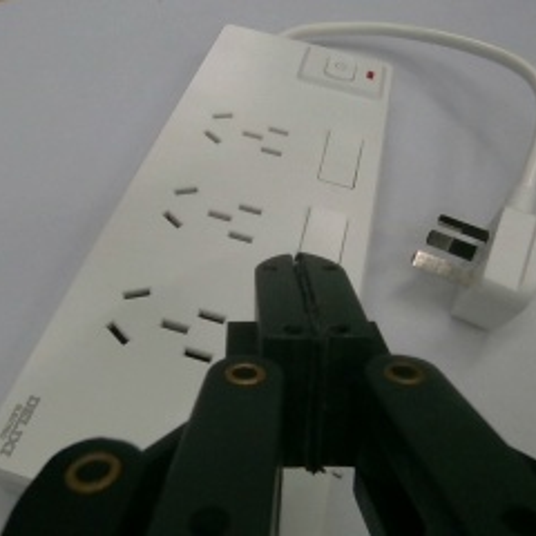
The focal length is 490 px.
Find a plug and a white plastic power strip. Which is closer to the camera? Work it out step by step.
Plug: pixel (496, 273), depth ≈ 15.2 cm
White plastic power strip: pixel (253, 188), depth ≈ 17.2 cm
Compare the depths: 15.2 < 17.2
Closer to the camera: plug
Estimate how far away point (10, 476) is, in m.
0.114
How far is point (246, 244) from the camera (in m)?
0.157
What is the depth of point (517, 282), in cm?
15.0
